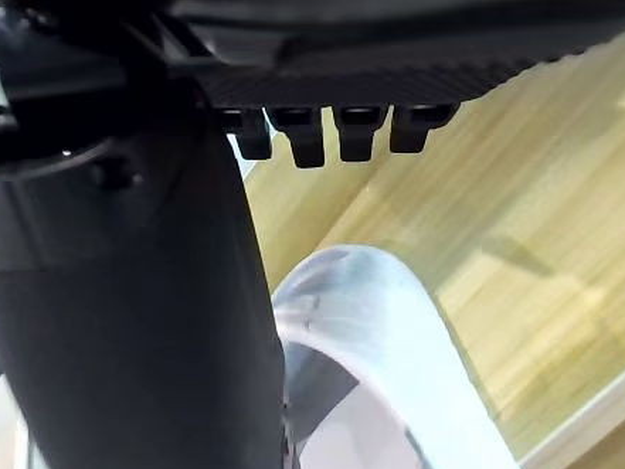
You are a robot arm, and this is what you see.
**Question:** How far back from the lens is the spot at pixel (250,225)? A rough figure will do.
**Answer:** Looks like 7 cm.

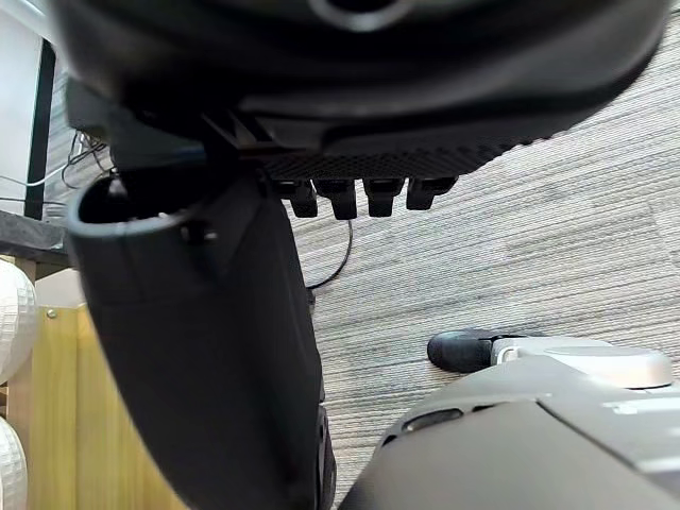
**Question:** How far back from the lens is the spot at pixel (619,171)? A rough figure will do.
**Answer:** Looks like 49 cm.

